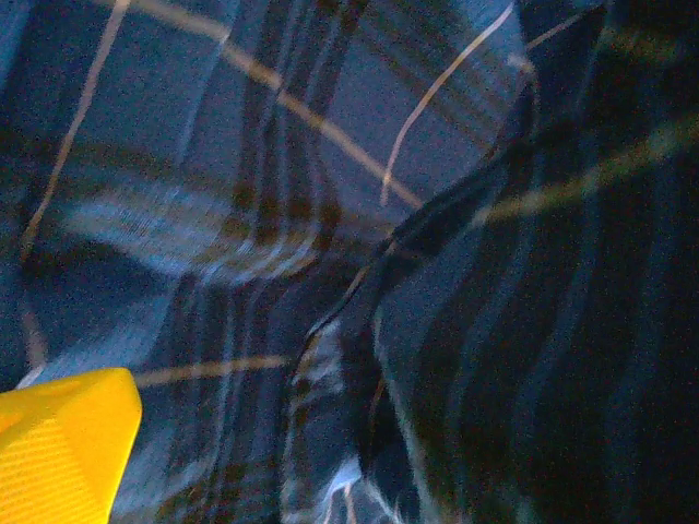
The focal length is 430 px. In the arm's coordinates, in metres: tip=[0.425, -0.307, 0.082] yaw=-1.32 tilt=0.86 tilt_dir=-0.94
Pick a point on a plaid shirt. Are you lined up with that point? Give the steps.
Plaid shirt: pixel (234, 152)
Spot straight below the gripper: (211, 321)
Gap right in the image ≈ 0.001 m
Gap up in the image ≈ 0.053 m
Image right, in the arm's axes = (cos(yaw), sin(yaw)) = (cos(-1.32), sin(-1.32)) = (0.248, -0.969)
Image up, in the arm's axes = (-sin(yaw), cos(yaw)) = (0.969, 0.248)
Move = gap right * image right + gap up * image up = 0.001 * (0.248, -0.969) + 0.053 * (0.969, 0.248) = (0.052, 0.012) m
New position = tip + move = (0.425, -0.307) + (0.052, 0.012) = (0.477, -0.295) m
Length of the move = sqrt(0.052^2 + 0.012^2) = 0.053 m
Lined up (within 0.02 m)? 0.053 >= 0.02, so no
